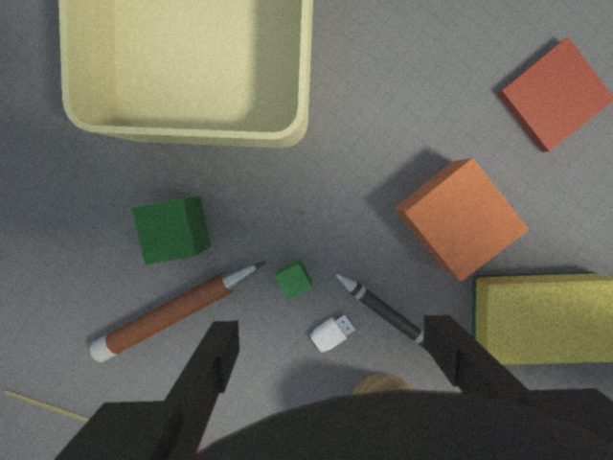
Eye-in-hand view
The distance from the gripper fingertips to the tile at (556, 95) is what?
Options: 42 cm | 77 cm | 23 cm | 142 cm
23 cm
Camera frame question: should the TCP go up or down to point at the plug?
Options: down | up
down
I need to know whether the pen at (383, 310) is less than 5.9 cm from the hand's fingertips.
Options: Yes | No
No
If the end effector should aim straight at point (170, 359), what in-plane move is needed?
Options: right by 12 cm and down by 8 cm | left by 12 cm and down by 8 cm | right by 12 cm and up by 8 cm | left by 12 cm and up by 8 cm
left by 12 cm and down by 8 cm
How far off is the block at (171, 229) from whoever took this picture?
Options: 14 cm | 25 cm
25 cm
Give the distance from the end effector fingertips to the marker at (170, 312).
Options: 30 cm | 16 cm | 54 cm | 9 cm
16 cm
